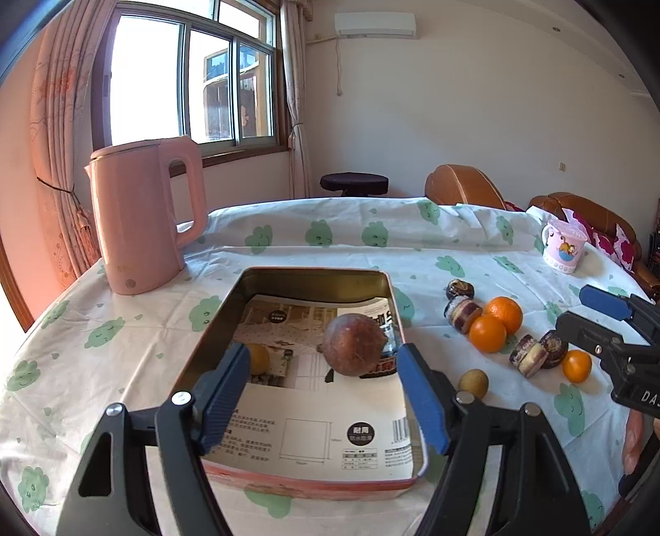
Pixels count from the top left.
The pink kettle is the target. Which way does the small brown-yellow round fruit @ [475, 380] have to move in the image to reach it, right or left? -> left
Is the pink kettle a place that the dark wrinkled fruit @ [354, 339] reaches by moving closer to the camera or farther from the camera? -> farther
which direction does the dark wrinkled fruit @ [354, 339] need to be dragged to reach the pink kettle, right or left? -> left
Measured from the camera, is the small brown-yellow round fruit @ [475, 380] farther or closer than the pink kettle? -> closer
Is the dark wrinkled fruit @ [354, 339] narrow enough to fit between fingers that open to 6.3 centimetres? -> yes
